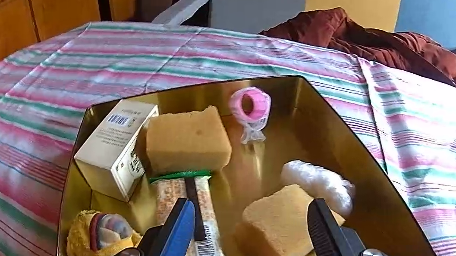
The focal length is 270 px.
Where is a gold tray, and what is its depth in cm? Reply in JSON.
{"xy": [364, 151], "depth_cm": 24.0}
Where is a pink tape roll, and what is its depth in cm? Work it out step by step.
Location: (250, 104)
Endpoints: (236, 120), (270, 107)
Size in pixels = sqrt((270 - 236)^2 + (120 - 107)^2) = 36 px
True size ≈ 3.8 cm
Distance from the camera = focal length * true size / size in pixels = 270 * 3.8 / 36 = 28.5 cm
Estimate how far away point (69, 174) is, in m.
0.198
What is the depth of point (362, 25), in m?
0.929
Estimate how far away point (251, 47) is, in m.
0.505
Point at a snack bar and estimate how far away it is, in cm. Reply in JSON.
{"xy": [206, 215], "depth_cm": 21.4}
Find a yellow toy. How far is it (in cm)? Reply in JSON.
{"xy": [101, 237], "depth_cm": 15.9}
